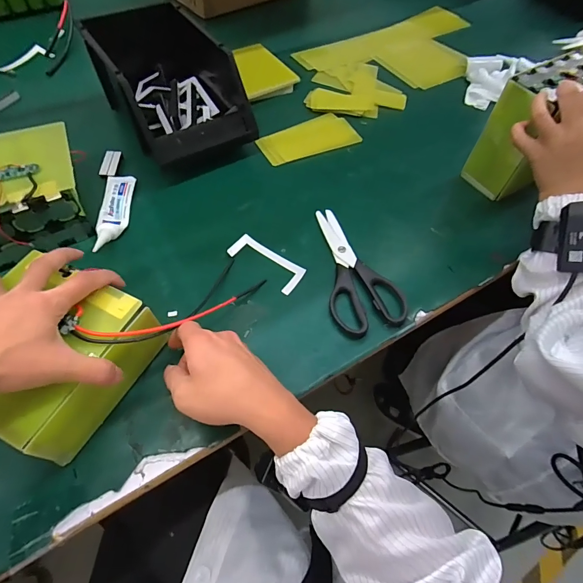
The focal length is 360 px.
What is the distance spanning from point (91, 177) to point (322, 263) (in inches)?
14.09

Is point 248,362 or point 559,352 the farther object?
point 559,352

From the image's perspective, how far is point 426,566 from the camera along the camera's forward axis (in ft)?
0.88

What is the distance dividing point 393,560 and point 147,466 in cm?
22.2

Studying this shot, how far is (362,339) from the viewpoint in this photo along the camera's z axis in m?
0.40

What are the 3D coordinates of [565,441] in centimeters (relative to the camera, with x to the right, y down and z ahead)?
(36.3, 19.9, 46.6)

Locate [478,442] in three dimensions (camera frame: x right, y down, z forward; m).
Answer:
(0.298, 0.241, 0.565)

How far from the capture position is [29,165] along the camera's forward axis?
425 millimetres

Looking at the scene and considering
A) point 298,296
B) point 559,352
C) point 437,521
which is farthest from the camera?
point 298,296

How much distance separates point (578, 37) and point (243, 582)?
1056mm

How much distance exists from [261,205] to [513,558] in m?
1.02

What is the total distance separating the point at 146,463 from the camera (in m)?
0.33

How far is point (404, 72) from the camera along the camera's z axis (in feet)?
2.24

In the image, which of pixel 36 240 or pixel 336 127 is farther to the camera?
pixel 336 127

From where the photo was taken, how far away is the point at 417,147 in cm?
56.8

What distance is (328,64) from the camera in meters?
0.69

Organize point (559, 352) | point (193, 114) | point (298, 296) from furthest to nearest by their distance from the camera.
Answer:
point (193, 114) > point (298, 296) > point (559, 352)

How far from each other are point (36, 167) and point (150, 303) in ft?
0.68

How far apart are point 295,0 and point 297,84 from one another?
0.38 m

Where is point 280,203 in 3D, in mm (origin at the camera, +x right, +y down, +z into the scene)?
(-15, -122, 504)

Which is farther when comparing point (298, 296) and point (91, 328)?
point (298, 296)

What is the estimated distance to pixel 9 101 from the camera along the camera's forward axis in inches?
24.26

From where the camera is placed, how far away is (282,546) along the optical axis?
1.308ft
